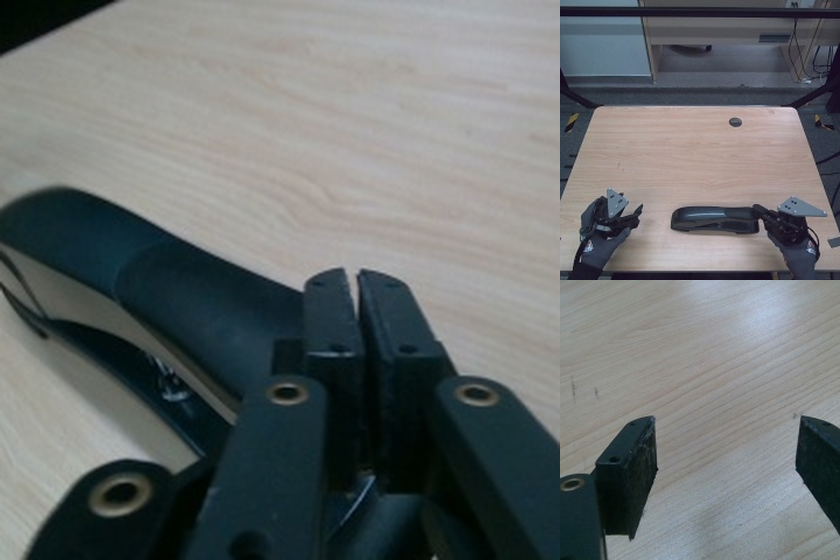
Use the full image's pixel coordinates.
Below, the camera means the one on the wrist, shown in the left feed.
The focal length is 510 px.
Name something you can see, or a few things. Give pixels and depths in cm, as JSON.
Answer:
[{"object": "stapler", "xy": [131, 290], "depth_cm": 16.7}]

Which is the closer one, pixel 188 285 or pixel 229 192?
pixel 188 285

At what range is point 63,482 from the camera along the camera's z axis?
196mm

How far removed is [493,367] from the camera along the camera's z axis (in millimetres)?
195

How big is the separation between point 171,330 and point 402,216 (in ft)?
0.513

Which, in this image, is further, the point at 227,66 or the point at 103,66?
the point at 103,66

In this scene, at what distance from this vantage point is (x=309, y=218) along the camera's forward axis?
0.910 feet

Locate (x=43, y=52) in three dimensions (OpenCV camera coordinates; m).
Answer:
(-0.241, -0.232, 0.528)

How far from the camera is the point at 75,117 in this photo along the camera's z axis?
1.350ft

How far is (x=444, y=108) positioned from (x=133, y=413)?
267 mm

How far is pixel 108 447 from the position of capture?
0.202 metres

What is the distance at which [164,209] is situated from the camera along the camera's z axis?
0.306 meters

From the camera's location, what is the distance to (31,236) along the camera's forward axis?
200 mm

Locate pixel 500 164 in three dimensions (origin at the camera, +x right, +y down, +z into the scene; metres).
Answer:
(0.125, -0.066, 0.280)

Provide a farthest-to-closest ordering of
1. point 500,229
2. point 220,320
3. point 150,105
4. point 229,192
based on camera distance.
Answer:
point 150,105 → point 229,192 → point 500,229 → point 220,320

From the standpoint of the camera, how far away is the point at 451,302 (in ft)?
0.726

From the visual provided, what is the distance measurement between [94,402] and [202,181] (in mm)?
155

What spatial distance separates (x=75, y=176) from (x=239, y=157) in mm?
113
